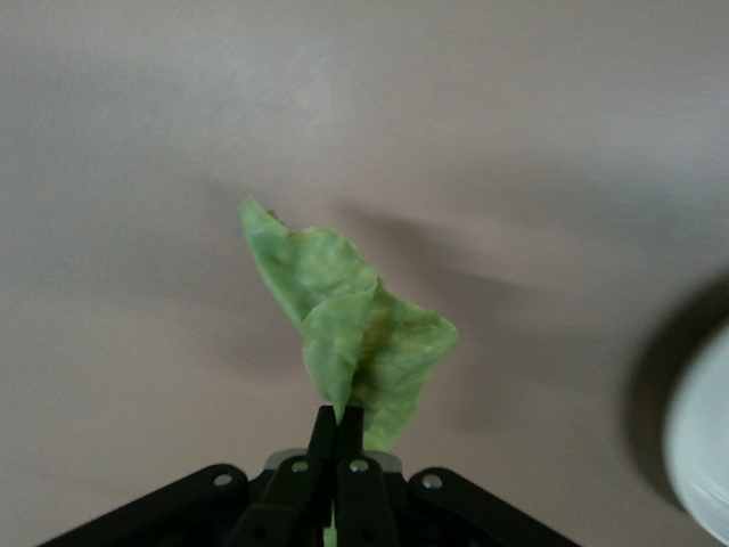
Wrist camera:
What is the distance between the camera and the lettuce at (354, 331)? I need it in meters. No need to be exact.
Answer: 0.15
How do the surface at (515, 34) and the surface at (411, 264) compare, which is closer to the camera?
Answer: surface at (515, 34)
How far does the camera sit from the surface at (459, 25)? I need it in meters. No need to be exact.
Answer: 0.22
